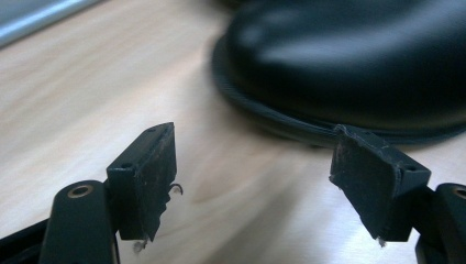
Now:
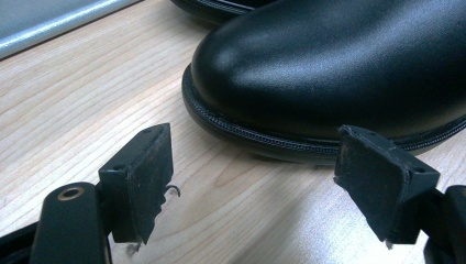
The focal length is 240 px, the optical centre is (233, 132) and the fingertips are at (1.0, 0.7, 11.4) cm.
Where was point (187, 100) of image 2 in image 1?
[214, 74]
